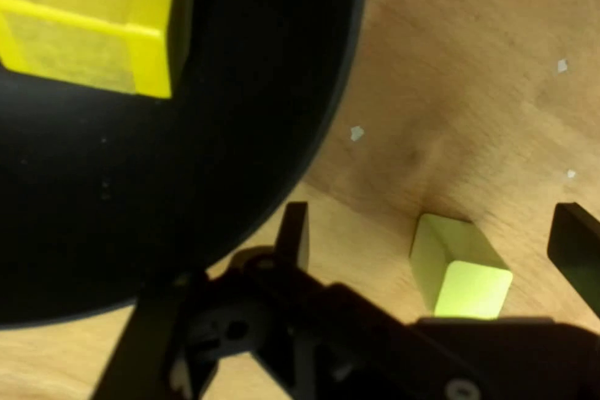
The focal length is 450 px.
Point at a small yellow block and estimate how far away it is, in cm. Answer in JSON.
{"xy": [459, 269], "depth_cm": 16.7}
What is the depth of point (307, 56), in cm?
10.3
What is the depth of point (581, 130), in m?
0.185
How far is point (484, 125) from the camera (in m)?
0.177
